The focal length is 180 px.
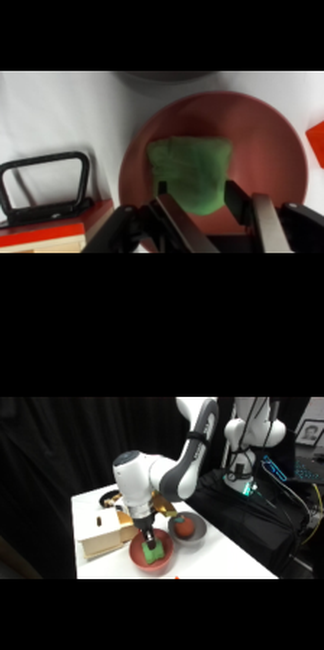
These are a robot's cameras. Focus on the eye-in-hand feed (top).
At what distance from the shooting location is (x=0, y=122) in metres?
0.200

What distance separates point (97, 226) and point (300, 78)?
0.896 feet

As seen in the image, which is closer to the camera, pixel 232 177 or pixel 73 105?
pixel 73 105

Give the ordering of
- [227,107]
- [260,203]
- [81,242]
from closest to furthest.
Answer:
[260,203] < [81,242] < [227,107]

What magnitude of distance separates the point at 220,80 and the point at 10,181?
0.913ft

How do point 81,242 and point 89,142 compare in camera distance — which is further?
point 89,142

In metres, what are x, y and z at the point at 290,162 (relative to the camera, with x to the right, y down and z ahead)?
(0.122, -0.001, 0.168)

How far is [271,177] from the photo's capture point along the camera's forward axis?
0.188m

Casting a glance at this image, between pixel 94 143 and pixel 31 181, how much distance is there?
0.308 feet

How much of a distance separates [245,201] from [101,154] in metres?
0.164

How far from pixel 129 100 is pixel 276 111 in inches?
5.78

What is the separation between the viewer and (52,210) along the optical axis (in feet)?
0.564

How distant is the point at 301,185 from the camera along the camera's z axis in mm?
163

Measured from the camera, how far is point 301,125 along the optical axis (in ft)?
0.697

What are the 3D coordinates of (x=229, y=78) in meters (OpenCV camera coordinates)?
(0.075, -0.097, 0.198)

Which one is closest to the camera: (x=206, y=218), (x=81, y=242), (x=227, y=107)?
(x=81, y=242)

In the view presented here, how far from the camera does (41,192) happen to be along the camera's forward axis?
22.0cm

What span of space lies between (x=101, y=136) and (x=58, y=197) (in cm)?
9.7

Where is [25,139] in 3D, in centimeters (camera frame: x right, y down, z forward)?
(-16.1, -2.9, 20.5)

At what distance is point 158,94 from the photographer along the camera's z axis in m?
0.199

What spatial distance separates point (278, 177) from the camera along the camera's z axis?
0.181m

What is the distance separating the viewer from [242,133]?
19.0 cm

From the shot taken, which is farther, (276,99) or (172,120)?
(276,99)
